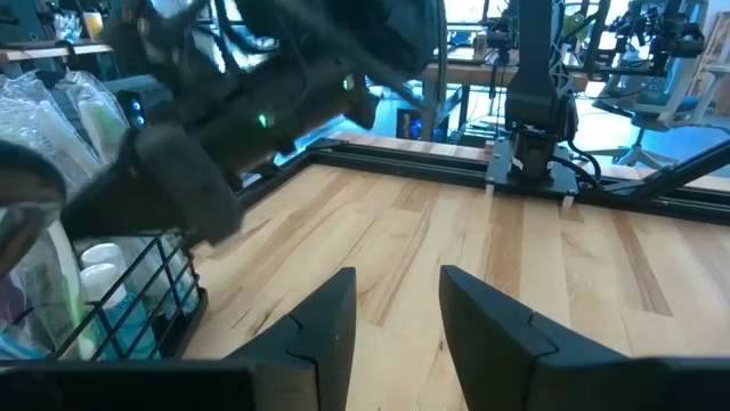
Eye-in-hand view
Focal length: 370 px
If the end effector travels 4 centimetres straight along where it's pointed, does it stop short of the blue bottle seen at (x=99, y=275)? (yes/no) yes
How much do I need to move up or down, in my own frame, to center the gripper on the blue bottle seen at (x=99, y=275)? The tool-frame vertical offset from the gripper line to the blue bottle seen at (x=99, y=275) comes out to 5.9 centimetres down.
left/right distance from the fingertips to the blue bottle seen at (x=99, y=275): The horizontal offset in the image from the tool tip to the blue bottle seen at (x=99, y=275) is 17.4 centimetres left.
